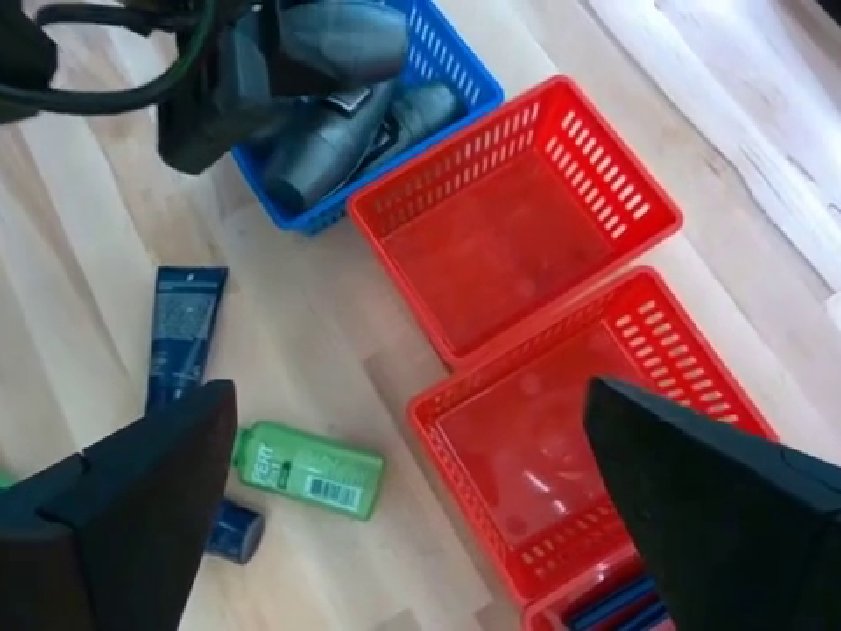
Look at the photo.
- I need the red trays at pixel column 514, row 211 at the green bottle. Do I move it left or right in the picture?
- left
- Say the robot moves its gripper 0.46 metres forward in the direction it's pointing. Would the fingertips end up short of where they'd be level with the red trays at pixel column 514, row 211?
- nope
